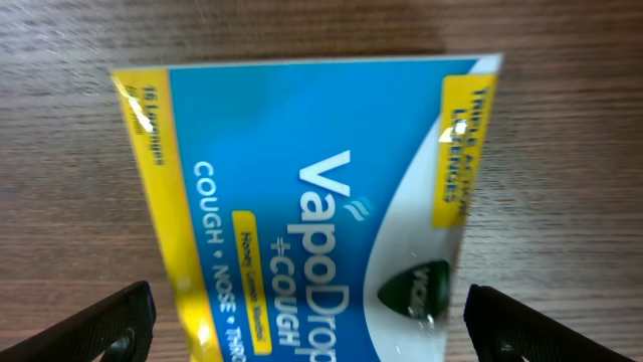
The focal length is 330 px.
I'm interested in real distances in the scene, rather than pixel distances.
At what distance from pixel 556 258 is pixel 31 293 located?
0.665 ft

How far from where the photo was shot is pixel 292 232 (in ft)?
0.250

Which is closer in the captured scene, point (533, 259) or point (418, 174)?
point (418, 174)

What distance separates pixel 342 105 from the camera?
2.59 inches

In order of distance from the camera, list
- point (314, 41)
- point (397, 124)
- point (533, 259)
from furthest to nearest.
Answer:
1. point (533, 259)
2. point (314, 41)
3. point (397, 124)

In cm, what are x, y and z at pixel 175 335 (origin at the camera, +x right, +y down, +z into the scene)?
(-6.1, 6.6, 13.7)

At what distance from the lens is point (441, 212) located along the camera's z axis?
7.4 cm

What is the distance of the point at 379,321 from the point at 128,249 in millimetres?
94

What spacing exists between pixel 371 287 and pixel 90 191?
9.8 centimetres

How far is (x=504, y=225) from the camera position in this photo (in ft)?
0.373

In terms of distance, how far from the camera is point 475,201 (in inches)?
4.33

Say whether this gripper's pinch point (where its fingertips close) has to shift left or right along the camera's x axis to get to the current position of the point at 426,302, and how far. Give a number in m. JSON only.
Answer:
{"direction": "right", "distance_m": 0.028}

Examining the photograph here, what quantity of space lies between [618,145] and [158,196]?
0.135 meters

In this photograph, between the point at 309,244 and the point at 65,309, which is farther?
the point at 65,309

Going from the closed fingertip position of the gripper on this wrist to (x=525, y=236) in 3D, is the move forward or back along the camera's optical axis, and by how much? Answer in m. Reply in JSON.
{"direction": "forward", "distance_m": 0.021}

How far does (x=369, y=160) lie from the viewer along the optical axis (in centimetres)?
7.0

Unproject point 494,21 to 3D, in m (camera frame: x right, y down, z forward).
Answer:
(0.048, -0.043, 0.089)

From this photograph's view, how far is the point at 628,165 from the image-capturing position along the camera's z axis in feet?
0.342

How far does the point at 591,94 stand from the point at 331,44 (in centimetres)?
7.8

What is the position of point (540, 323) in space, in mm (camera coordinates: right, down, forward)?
(47, 30, 69)

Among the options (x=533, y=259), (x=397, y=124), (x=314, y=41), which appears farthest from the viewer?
(x=533, y=259)

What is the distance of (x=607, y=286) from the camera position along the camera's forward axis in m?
0.123

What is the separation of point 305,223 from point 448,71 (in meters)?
0.044

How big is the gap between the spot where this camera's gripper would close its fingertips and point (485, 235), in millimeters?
65

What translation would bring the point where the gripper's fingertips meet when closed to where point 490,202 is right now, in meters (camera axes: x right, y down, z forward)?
(0.059, -0.027, 0.015)

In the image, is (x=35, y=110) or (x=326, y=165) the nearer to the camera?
(x=326, y=165)

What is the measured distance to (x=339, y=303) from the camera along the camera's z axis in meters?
0.084
